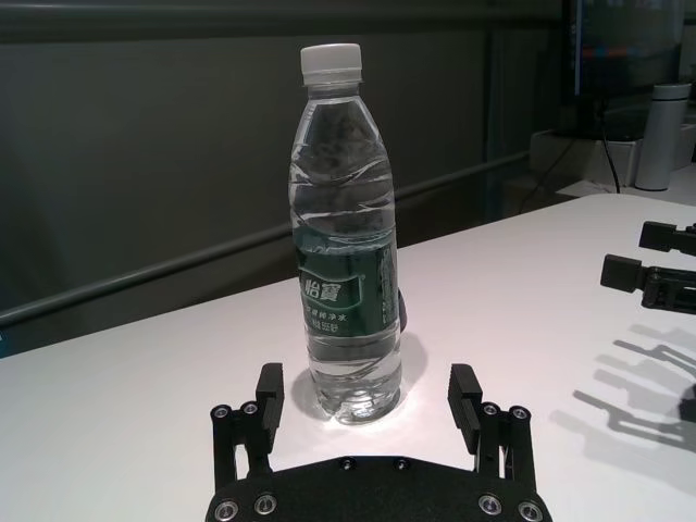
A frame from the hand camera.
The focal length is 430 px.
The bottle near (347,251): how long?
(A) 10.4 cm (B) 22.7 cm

(B) 22.7 cm

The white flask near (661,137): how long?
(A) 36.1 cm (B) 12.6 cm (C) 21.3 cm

(C) 21.3 cm

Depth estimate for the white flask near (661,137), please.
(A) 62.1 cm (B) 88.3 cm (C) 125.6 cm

(B) 88.3 cm

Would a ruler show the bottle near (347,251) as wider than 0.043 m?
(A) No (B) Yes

(B) Yes

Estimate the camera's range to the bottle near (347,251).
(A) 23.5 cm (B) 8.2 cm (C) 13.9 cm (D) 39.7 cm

(A) 23.5 cm

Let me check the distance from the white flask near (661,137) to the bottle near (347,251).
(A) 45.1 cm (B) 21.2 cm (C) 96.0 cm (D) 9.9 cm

(C) 96.0 cm

